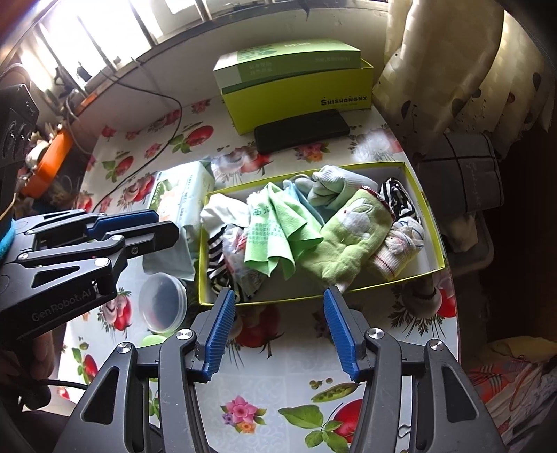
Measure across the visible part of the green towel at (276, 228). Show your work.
Physical span ≈ 8.5 cm
Opposite edges: (245, 264), (299, 202)
Apparent span = √((299 - 245)² + (264 - 202)²) = 82 px
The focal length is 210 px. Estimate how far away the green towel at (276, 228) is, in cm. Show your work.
Depth = focal length × physical span / apparent span = 210 × 8.5 / 82 = 21.8 cm
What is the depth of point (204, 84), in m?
0.418
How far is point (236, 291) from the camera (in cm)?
22.8
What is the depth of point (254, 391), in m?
0.205
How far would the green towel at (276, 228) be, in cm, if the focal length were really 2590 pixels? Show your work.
Depth = focal length × physical span / apparent span = 2590 × 8.5 / 82 = 268.5 cm
